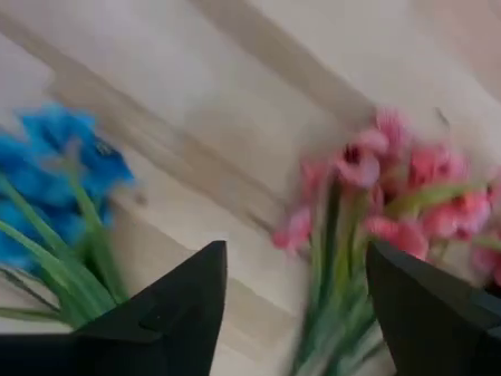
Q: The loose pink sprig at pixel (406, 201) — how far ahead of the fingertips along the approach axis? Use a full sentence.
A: The approach-axis offset between the TCP and the loose pink sprig at pixel (406, 201) is 63 millimeters.
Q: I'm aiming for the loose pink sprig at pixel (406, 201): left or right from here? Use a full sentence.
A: Compared with the jaws, the loose pink sprig at pixel (406, 201) is off to the right.
